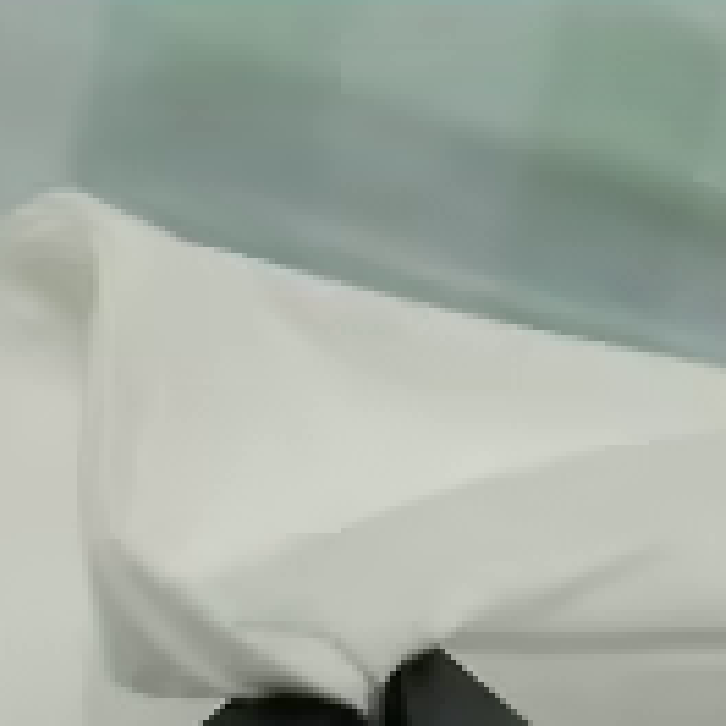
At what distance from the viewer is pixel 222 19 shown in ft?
0.697

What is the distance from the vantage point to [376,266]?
227 millimetres

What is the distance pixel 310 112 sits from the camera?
0.220 m

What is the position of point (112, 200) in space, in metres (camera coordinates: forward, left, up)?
(0.205, 0.038, 0.025)

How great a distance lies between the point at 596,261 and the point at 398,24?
2.24 inches

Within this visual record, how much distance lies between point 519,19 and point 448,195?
0.034 m

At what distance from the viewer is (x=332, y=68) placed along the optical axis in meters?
0.222

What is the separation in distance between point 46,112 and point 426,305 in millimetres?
71

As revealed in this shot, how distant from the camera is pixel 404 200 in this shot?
9.00 inches

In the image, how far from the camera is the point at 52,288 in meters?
0.200

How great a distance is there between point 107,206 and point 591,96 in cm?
9.4

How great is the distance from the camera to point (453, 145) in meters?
0.233

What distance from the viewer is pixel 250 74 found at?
215mm

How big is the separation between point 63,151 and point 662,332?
0.390ft

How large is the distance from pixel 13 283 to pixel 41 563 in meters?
0.042

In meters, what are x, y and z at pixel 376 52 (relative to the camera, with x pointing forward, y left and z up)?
(0.226, -0.002, 0.052)

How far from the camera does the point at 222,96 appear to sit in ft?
0.697

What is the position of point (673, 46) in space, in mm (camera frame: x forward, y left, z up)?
(254, -59, 60)
